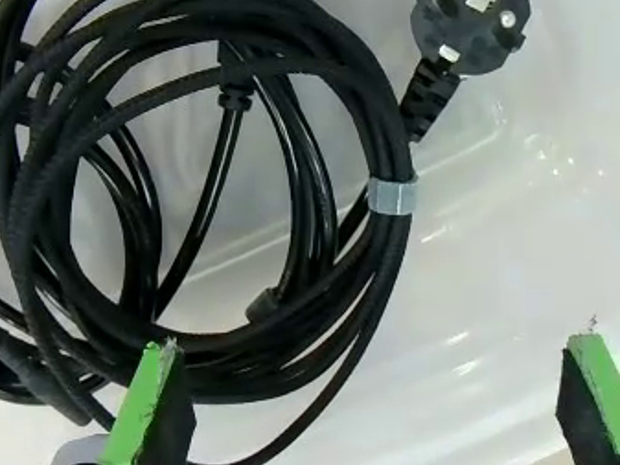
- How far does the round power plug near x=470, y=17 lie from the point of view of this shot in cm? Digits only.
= 18
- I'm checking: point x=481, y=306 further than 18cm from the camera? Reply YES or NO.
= YES
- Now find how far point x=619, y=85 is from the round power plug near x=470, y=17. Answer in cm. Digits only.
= 9
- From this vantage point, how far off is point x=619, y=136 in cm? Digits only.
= 25
